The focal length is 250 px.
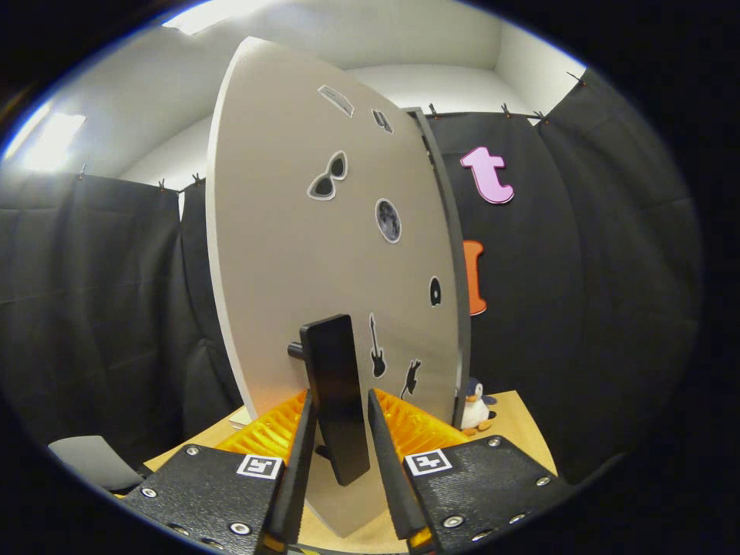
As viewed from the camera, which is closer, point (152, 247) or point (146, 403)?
point (146, 403)

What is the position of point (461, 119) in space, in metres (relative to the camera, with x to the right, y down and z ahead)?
(0.452, -0.826, 0.889)

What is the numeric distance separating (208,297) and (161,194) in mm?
772

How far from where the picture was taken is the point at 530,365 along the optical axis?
2.813 ft

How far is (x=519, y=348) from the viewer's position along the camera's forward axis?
34.27 inches

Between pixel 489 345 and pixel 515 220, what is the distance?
1.867 ft

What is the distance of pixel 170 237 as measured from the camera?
104.7 centimetres

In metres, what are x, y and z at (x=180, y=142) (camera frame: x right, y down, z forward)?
(-1.699, -1.515, 1.543)

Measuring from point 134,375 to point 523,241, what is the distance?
69.78 inches

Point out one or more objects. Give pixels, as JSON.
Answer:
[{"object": "small dark disc", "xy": [435, 291]}, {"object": "small penguin toy", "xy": [475, 405]}, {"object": "black bar handle", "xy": [336, 397]}, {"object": "wooden table", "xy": [517, 421]}, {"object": "electric guitar", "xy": [376, 351]}, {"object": "round moon-like disc", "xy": [388, 220]}]

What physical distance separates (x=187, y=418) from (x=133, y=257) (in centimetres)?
96.6

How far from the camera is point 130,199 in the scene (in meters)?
0.79

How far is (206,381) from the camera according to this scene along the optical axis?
99.1 cm

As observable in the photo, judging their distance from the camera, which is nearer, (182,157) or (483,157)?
(483,157)

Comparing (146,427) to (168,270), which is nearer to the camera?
(146,427)

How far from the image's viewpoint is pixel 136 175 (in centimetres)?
155.7

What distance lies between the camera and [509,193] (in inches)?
33.88

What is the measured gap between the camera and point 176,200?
110.9 centimetres
